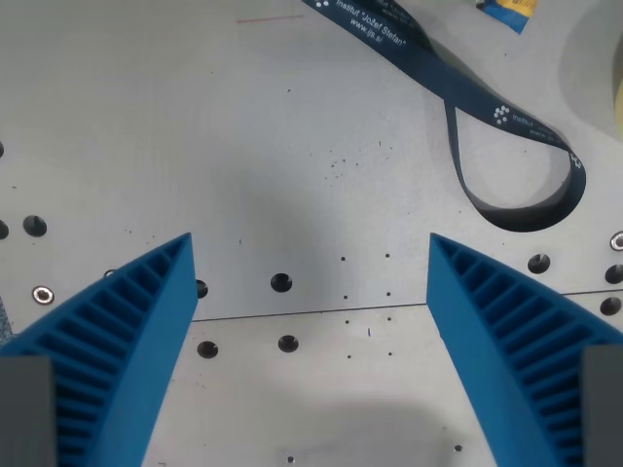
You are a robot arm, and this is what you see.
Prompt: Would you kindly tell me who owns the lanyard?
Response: I can't tell from the photo.

Prompt: how far away is the dark blue strap at (458, 107) from the camera in this shot
Response: It's roughly 16.7 in from the lens.

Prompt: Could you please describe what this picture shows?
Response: A gripper with two blue ribbed fingers is above a pale grey work surface with dark holes, with a dark lanyard and a few partly visible items near the edges.

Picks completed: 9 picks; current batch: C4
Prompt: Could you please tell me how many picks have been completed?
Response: 9 picks

Prompt: what's the real distance the dark blue strap at (458, 107) to the table at (243, 126)
Response: That's roughly 6.1 in.

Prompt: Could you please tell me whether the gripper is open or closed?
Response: It is open.

Prompt: Let me know the depth of the table at (243, 126).
Response: Maybe 17.0 in.

